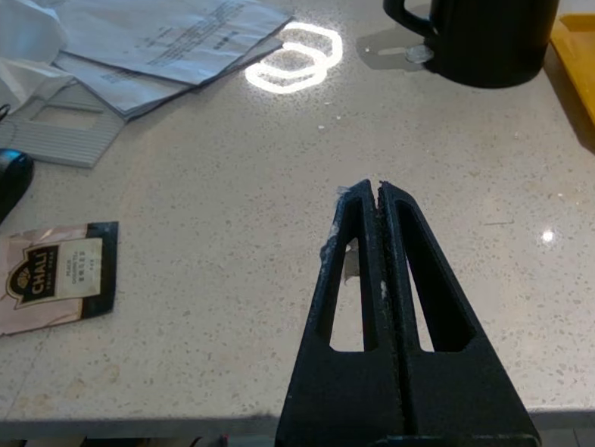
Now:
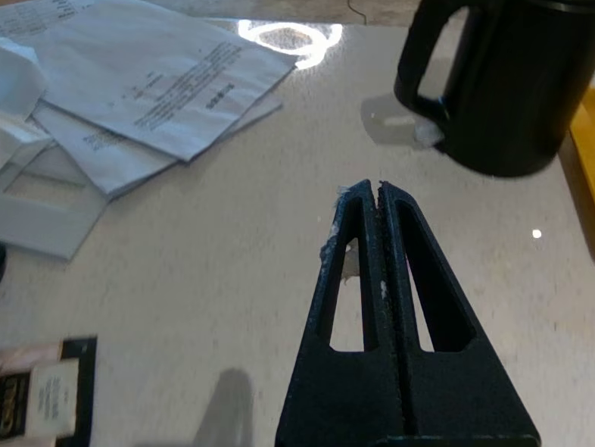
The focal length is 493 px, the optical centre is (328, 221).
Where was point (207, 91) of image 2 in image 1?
[213, 37]
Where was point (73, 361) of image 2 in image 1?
[97, 239]
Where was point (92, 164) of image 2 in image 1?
[110, 93]
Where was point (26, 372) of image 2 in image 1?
[54, 246]
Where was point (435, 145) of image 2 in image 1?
[426, 63]
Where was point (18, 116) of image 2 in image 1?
[42, 62]
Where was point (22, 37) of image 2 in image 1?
[44, 8]
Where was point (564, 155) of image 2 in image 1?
[548, 67]
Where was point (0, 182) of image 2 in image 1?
[26, 112]
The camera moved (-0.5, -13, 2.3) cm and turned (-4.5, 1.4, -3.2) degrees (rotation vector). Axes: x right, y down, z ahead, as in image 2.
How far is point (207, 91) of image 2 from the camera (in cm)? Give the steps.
Match in image 1: (213, 37)
Lens distortion: small
Corrected for the turn = (213, 37) rotated by (4.5, -1.4, 3.2) degrees = (208, -17)
Disparity in y = -17 - 91 = -108 px
Pixels from centre = -17 - 221 = -238 px
Depth = (focal length × move down - pixels from centre × move ahead) / disparity = (493 × (-13) - (-238) × 2.3) / (-108) = (-6409 - (-547.4)) / (-108) = -5861.6 / (-108) = 54.3 cm
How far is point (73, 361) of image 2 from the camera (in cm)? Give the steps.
Match in image 1: (97, 239)
Lens distortion: small
Corrected for the turn = (97, 239) rotated by (4.5, -1.4, 3.2) degrees = (82, 187)
Disparity in y = 187 - 361 = -174 px
Pixels from centre = 187 - 221 = -34 px
Depth = (focal length × move down - pixels from centre × move ahead) / disparity = (493 × (-13) - (-34) × 2.3) / (-174) = (-6409 - (-78.2)) / (-174) = -6330.8 / (-174) = 36.4 cm
